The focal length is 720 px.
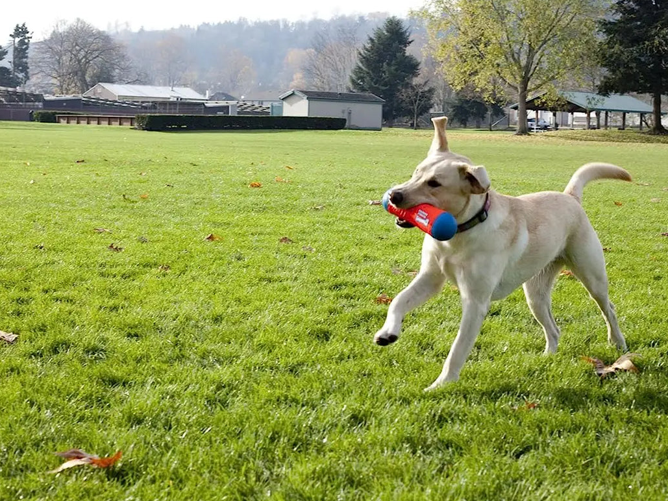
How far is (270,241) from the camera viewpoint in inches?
348

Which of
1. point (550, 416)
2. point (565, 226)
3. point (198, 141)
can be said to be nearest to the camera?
point (550, 416)

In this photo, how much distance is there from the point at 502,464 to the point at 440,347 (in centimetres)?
176

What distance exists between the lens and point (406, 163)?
23620 millimetres

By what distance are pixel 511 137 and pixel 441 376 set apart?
54.6 meters

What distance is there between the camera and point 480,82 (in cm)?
5810

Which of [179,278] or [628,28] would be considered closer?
[179,278]

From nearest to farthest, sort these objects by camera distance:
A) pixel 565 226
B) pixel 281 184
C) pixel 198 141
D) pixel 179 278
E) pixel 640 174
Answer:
pixel 565 226 → pixel 179 278 → pixel 281 184 → pixel 640 174 → pixel 198 141

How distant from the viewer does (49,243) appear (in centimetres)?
823

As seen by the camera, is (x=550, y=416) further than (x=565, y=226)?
No

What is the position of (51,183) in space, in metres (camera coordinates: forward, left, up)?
(13.76, 5.38, 1.27)

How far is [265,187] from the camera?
14246 millimetres

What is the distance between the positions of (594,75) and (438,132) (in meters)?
61.5

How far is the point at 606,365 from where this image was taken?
5011mm

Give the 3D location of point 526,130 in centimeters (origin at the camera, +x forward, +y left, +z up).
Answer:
(6174, -1671, 1047)

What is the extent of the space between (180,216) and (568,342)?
6491 millimetres

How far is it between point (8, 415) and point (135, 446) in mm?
802

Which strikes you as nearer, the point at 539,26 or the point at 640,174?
the point at 640,174

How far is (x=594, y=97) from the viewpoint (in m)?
72.5

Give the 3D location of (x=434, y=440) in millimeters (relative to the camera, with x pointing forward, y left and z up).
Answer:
(3697, -517, -977)

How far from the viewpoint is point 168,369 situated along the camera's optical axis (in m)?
4.56

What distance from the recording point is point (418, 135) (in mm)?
61085

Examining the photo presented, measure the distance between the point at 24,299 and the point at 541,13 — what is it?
55.6 metres
